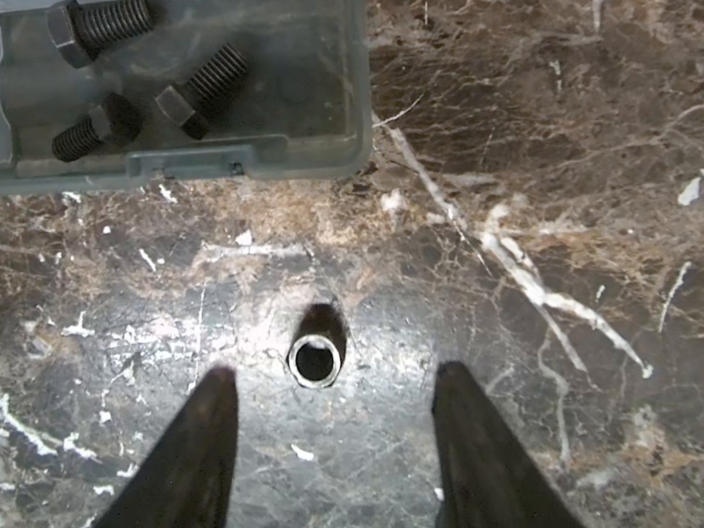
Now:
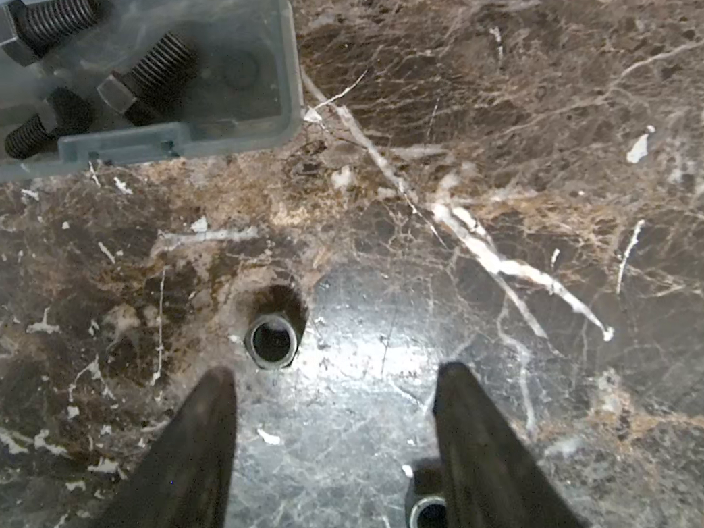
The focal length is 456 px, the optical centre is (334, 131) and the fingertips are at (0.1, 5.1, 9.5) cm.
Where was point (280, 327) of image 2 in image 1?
[324, 346]
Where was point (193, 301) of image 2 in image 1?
[233, 314]
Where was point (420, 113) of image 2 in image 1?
[474, 141]
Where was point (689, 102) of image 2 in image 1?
out of view
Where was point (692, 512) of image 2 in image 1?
out of view
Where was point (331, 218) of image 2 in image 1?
[378, 240]
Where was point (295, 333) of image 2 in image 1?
[339, 353]
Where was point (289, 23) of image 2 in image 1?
[368, 52]
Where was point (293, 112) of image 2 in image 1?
[364, 143]
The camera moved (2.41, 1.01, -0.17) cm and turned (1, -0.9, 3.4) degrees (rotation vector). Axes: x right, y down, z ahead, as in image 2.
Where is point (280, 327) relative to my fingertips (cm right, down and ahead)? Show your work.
Same point in image 1: (324, 346)
Lens distortion: small
With the camera's turn undone = (324, 346) rotated by (-1, 0.9, -3.4) degrees = (344, 356)
Parallax in x = 344 − 280 = 64 px
Pixels from centre = 344 − 334 = 10 px
Depth = (focal length × move right − pixels from centre × move ahead) ÷ parallax = (456 × 2.41 − 10 × (-0.17)) ÷ 64 = (1098.96 − (-1.7)) ÷ 64 = 1100.66 ÷ 64 = 17.2 cm
Right of the camera ≈ -2.1 cm
Down from the camera ≈ 6.9 cm
From the fingertips = (right, down, depth) − fingertips = (-2.1, 6.9, 17.2) − (0.1, 5.1, 9.5) = (-2.2, 1.8, 7.7) cm
Would the fingertips close on that exact spot? no
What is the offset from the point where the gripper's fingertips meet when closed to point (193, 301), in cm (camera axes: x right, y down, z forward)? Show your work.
Same point in image 1: (233, 314)
Lens distortion: small
With the camera's turn undone = (233, 314) rotated by (-1, 0.9, -3.4) degrees = (251, 328)
Parallax in x = 251 − 193 = 58 px
Pixels from centre = 251 − 334 = -83 px
Depth = (focal length × move right − pixels from centre × move ahead) ÷ parallax = (456 × 2.41 − (-83) × (-0.17)) ÷ 58 = (1098.96 − 14.11) ÷ 58 = 1084.85 ÷ 58 = 18.7 cm
Right of the camera ≈ -5.9 cm
Down from the camera ≈ 6.5 cm
From the fingertips = (right, down, depth) − fingertips = (-5.9, 6.5, 18.7) − (0.1, 5.1, 9.5) = (-6.0, 1.4, 9.2) cm
Would the fingertips close on that exact spot? no
